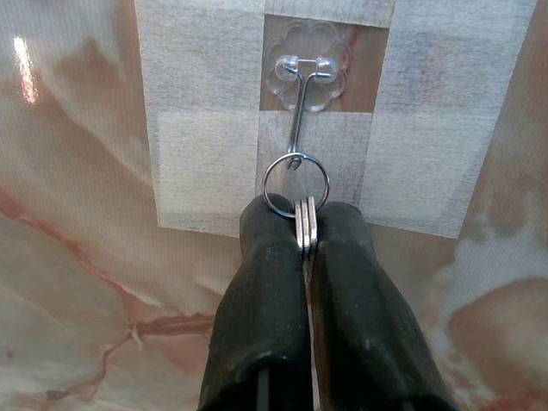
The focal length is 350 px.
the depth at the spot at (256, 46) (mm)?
88 millimeters
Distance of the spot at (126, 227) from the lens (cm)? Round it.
12 centimeters
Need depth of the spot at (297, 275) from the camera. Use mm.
74 millimeters
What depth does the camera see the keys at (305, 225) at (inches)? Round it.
4 inches
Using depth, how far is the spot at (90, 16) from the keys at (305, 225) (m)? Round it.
0.08 meters
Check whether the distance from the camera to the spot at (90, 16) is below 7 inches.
yes
